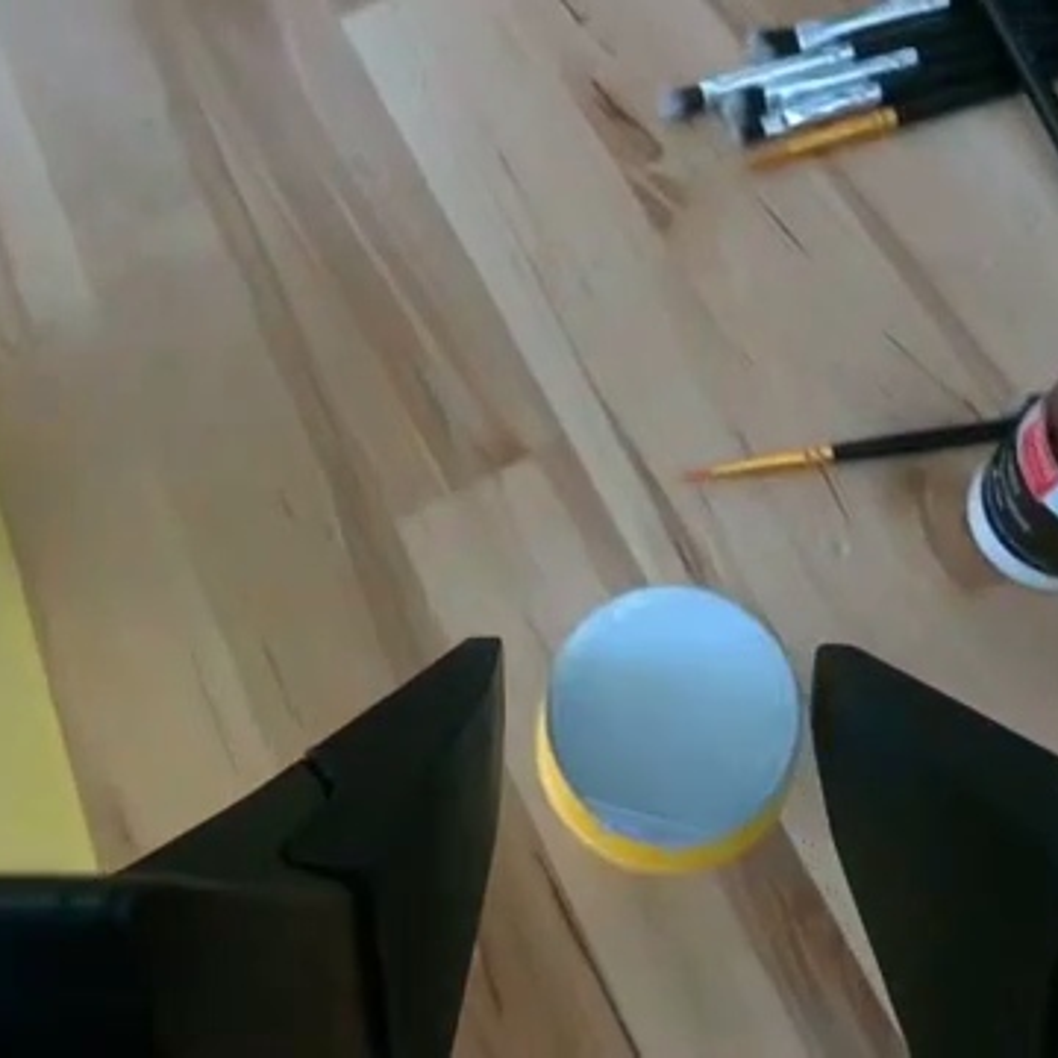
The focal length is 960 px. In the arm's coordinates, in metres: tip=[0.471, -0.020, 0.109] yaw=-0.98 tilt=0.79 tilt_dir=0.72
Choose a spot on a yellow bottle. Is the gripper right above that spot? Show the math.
Yellow bottle: pixel (668, 727)
Spot straight below the gripper: (670, 704)
Offset right in the picture ≈ 0.000 m
Offset up in the picture ≈ -0.005 m
Picture right, in the arm's axes = (cos(yaw), sin(yaw)) = (cos(-0.98), sin(-0.98)) = (0.557, -0.830)
Picture up, in the arm's axes = (-sin(yaw), cos(yaw)) = (0.830, 0.557)
Move = offset right × picture right + offset up × picture up = 0.000 × (0.557, -0.830) + (-0.005) × (0.830, 0.557) = (-0.004, -0.003) m
Goal = tip + move = (0.471, -0.020) + (-0.004, -0.003) = (0.467, -0.023) m
Distance to move = √((-0.004)² + (-0.003)²) = 0.005 m
Lined up (within 0.02 m)? 0.005 < 0.02, so yes
